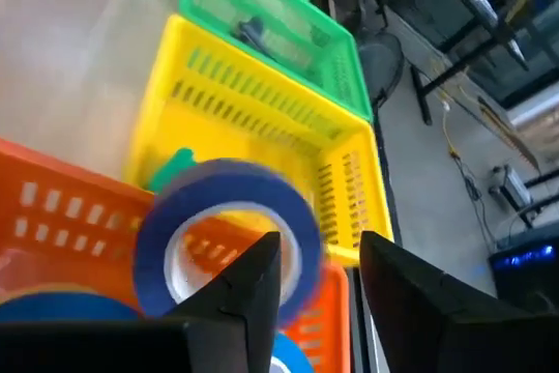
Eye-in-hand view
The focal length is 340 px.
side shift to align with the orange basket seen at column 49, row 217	10.1 centimetres left
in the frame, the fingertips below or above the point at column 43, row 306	above
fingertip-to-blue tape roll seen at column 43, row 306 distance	8.8 centimetres
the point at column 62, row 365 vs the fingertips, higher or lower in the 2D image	lower
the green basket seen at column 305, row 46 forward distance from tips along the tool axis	24.5 centimetres
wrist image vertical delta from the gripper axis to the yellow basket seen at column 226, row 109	2.5 centimetres up
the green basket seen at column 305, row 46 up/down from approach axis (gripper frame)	6.9 centimetres up
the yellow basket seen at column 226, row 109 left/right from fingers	5.6 centimetres left
